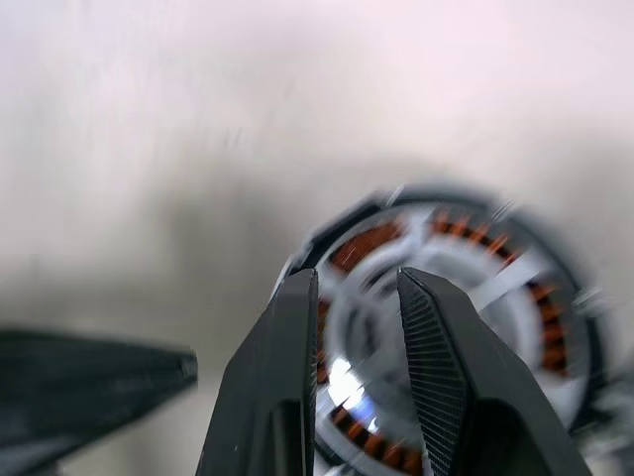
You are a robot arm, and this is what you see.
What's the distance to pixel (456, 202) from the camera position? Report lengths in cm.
around 10 cm

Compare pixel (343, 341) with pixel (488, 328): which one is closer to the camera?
pixel (488, 328)

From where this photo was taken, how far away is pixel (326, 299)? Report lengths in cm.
around 10 cm

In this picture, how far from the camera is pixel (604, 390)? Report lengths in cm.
around 9 cm

